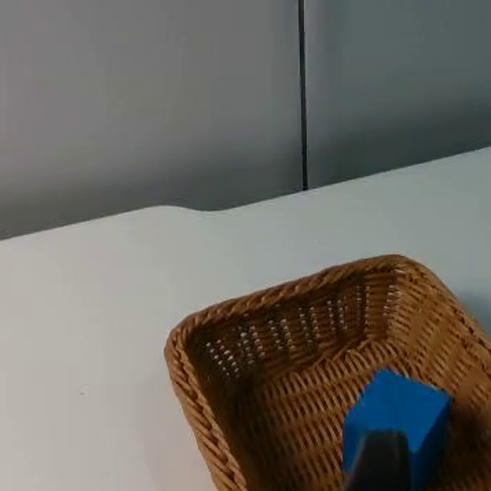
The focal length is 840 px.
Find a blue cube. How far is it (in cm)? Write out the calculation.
Location: (409, 407)
Edge pixels: (349, 410), (440, 452)
Apparent size = sqrt((440 - 349)**2 + (452 - 410)**2) = 100 px
Actual size ~ 6.5 cm
Depth = focal length * actual size / apparent size = 840 * 6.5 / 100 = 54.6 cm
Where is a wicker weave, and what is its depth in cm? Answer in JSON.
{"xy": [271, 366], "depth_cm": 60.4}
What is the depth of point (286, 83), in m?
0.78
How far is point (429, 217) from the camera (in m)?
0.77
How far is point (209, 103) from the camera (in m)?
0.77
